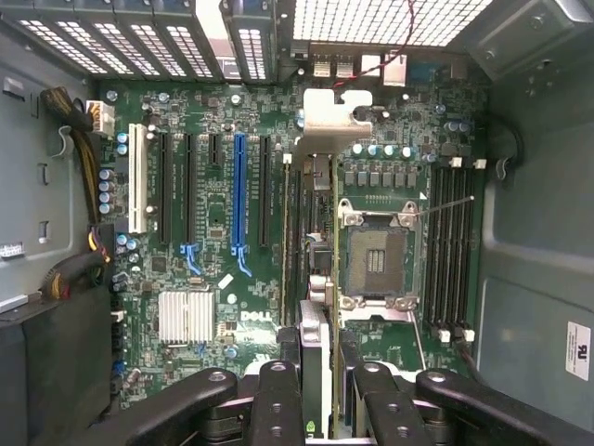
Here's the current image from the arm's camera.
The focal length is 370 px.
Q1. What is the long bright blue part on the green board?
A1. An expansion card slot

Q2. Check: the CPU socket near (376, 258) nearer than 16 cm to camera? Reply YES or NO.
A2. NO.

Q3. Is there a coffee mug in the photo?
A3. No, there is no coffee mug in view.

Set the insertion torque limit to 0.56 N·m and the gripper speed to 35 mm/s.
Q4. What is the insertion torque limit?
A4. 0.56 N·m

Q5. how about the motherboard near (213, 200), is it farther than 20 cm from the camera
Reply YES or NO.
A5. YES.

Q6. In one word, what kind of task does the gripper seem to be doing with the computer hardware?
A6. Assembly

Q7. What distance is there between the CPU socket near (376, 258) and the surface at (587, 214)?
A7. 14.6 cm.

